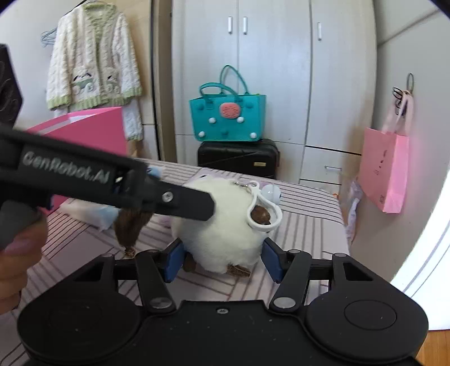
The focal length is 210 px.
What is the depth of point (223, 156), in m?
0.878
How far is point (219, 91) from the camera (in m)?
0.940
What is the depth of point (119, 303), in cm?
5.2
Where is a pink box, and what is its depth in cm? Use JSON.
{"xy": [96, 129], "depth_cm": 28.6}
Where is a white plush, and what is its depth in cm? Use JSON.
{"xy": [224, 240], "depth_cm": 12.2}
